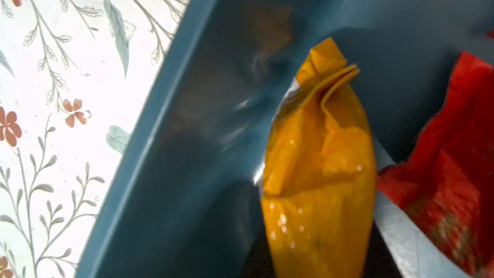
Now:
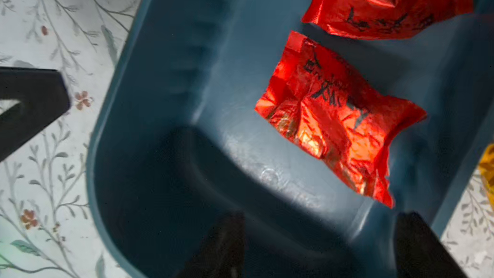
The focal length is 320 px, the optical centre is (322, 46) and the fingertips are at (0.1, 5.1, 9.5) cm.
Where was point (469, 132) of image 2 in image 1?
out of view
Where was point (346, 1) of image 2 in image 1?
out of view
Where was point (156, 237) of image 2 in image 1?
out of view
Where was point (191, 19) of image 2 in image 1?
[272, 10]
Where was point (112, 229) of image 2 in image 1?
out of view
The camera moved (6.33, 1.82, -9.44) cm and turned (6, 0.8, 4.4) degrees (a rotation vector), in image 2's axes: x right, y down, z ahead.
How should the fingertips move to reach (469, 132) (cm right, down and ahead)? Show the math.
Match in image 1: out of view, so can't triangulate
Estimated depth: about 13.7 cm
Right of the camera: about 6.3 cm
Down from the camera: about 3.4 cm
Offset = (right, down, depth) - fingertips = (6.3, 3.4, 13.7) - (0.1, 5.1, 9.5) = (6.2, -1.7, 4.2) cm
Between the fingers? no
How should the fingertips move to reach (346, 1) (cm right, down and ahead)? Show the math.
Match in image 1: out of view, so can't triangulate
Estimated depth: about 16.7 cm
Right of the camera: about 1.2 cm
Down from the camera: about -2.2 cm
Offset = (right, down, depth) - fingertips = (1.2, -2.2, 16.7) - (0.1, 5.1, 9.5) = (1.1, -7.3, 7.2) cm
Between the fingers? no
